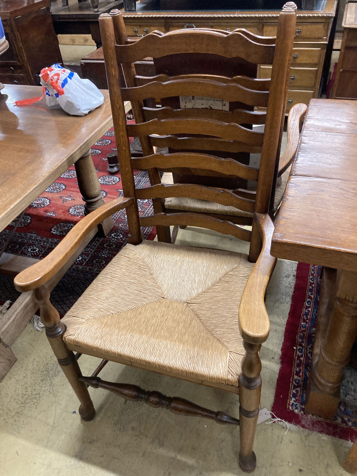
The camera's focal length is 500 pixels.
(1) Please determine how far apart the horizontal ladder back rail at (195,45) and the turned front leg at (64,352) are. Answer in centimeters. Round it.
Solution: About 89 centimeters apart.
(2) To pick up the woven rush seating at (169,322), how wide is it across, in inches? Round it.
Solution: My estimate is 18 inches.
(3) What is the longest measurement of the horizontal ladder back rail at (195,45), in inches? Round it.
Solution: It's 16 inches long.
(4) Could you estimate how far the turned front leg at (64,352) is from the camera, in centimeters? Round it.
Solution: 137 centimeters, roughly.
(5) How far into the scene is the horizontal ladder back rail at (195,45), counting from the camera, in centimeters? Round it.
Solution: The horizontal ladder back rail at (195,45) sits about 128 centimeters away.
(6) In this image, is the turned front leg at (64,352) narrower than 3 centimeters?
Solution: no
